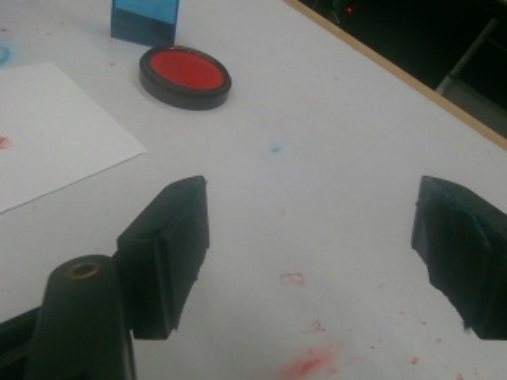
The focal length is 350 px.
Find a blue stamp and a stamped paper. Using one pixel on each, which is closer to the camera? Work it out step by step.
Blue stamp: at (144, 19), depth ≈ 27.4 cm
Stamped paper: at (21, 138), depth ≈ 18.5 cm
Compare the depths: 18.5 < 27.4
Answer: stamped paper
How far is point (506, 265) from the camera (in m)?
0.068
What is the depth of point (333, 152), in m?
0.278
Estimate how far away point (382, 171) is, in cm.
28.4
